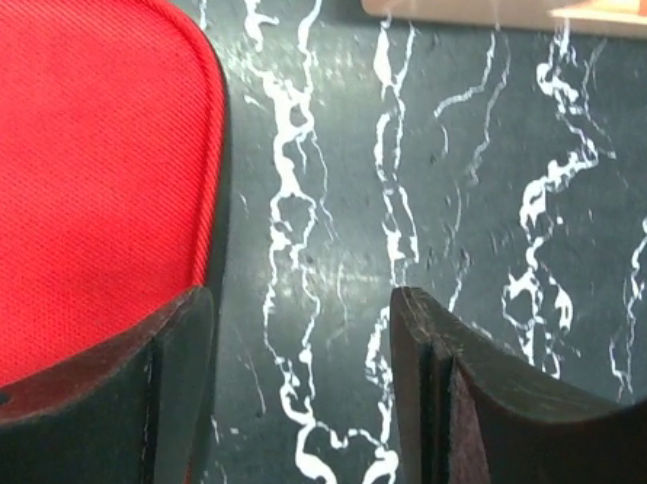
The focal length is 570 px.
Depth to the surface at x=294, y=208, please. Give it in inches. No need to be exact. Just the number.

12

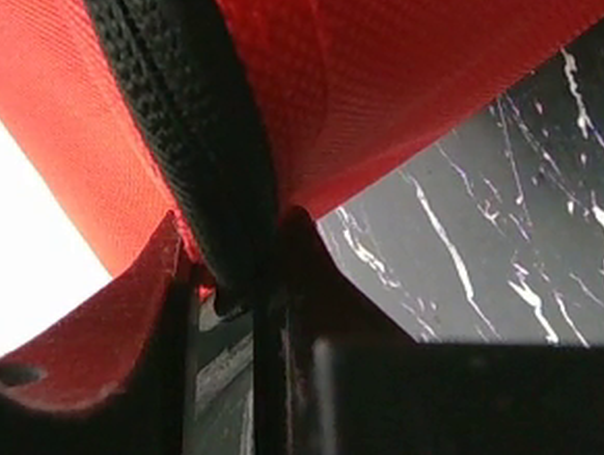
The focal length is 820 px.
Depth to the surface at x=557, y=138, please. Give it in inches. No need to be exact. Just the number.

7

